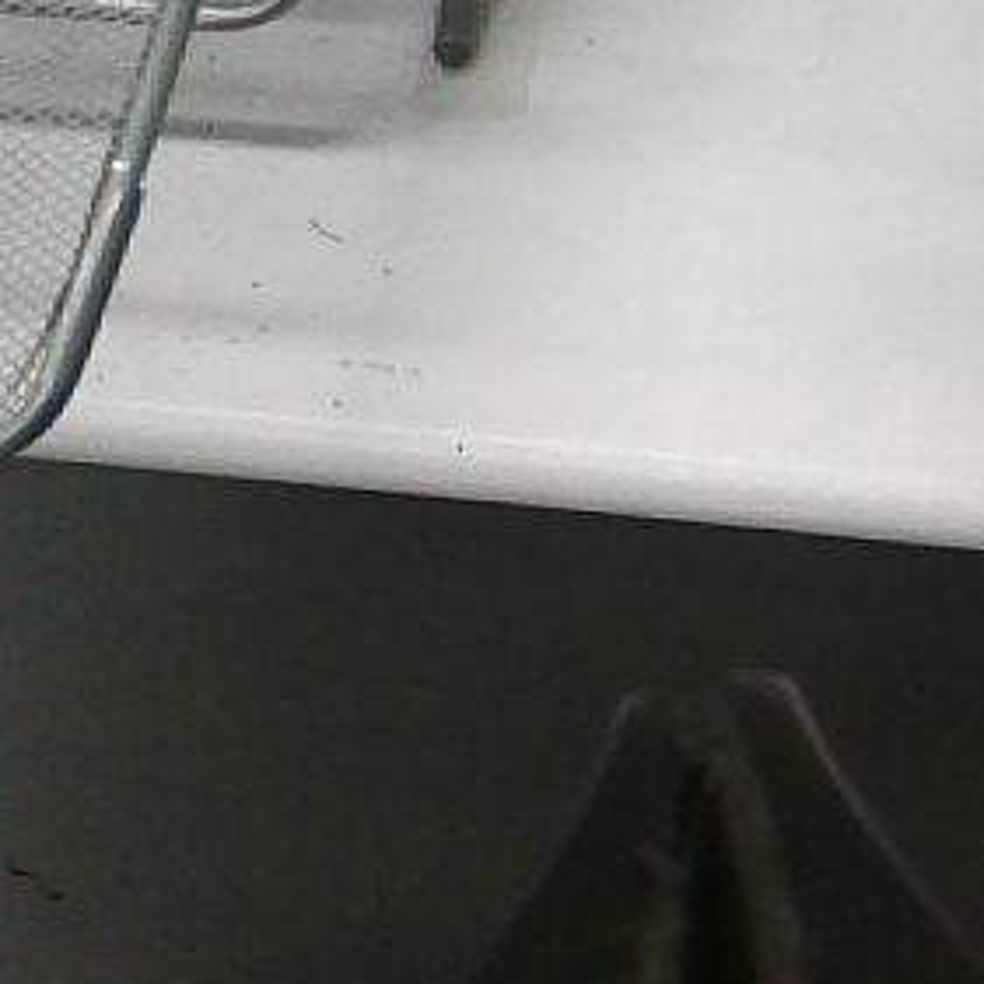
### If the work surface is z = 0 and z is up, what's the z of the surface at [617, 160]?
It's 0.0 cm up.

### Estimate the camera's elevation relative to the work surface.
The camera is at 36.1 cm.

